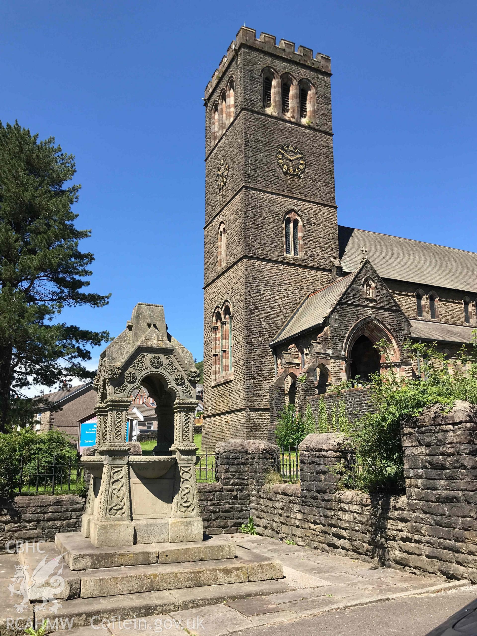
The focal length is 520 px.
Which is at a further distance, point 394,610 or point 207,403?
point 207,403

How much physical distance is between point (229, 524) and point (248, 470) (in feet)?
4.22

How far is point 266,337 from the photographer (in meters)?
25.5

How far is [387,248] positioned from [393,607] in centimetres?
2871

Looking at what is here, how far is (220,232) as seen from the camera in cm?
2911

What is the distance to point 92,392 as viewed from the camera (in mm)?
58031

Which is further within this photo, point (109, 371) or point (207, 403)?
point (207, 403)

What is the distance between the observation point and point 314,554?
9016mm

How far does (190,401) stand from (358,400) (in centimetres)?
1125

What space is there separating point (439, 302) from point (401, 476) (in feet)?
81.9

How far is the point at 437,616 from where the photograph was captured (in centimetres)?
507

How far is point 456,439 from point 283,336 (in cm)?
1818

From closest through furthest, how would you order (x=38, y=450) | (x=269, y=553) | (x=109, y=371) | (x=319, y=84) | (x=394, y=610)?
(x=394, y=610) < (x=109, y=371) < (x=269, y=553) < (x=38, y=450) < (x=319, y=84)

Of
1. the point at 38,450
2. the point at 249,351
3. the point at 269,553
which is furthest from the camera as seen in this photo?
the point at 249,351

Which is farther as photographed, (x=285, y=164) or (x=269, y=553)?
(x=285, y=164)

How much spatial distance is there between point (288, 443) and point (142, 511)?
48.1 ft

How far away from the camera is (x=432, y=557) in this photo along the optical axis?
677cm

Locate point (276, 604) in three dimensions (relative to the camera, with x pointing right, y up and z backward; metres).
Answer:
(0.43, -3.21, -5.86)

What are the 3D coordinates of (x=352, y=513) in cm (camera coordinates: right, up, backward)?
(185, -319, -851)

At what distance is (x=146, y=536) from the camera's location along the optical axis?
735cm

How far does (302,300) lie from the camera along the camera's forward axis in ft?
87.5

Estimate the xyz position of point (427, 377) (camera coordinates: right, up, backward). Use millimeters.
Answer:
(2962, -934, -8172)

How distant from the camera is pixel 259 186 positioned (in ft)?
88.2
